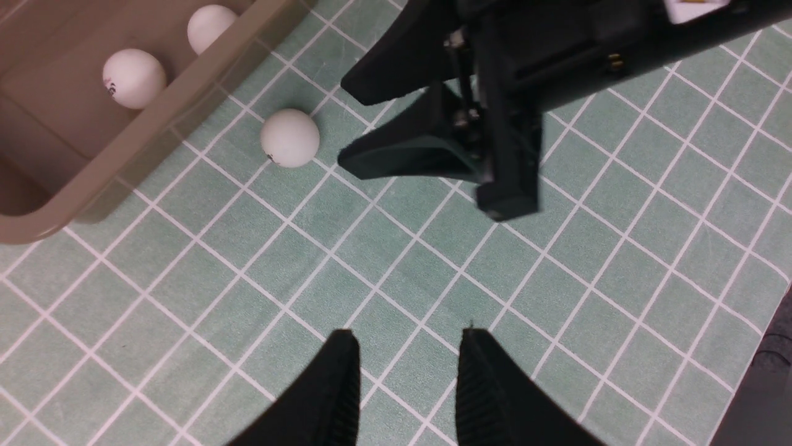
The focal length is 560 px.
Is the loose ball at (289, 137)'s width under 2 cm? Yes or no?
no
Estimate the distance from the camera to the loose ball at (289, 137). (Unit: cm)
36.8 cm
